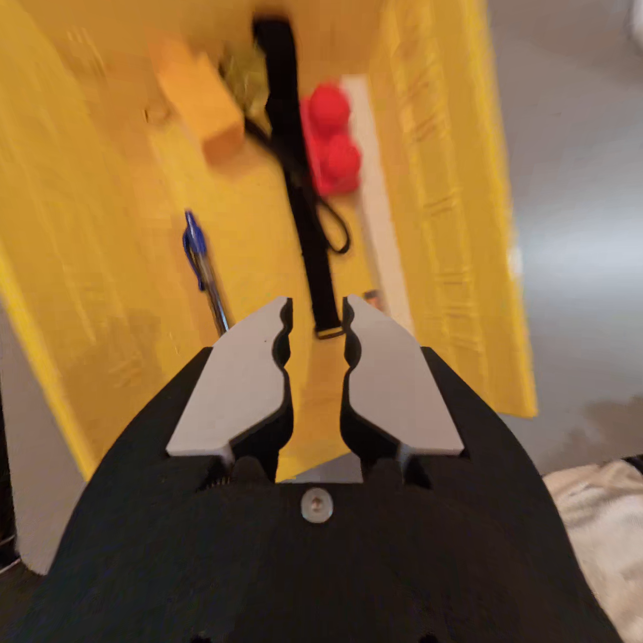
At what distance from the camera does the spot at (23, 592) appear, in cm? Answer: 33.9 cm
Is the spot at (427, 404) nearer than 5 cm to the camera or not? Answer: nope
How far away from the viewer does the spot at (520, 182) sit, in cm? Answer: 26.6 cm
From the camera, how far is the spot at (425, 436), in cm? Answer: 6.6 cm
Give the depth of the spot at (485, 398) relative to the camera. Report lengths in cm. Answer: 18.4 cm
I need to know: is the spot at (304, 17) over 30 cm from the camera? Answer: nope
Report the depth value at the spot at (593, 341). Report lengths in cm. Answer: 31.6 cm
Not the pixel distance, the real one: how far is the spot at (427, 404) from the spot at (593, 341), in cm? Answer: 37.8 cm
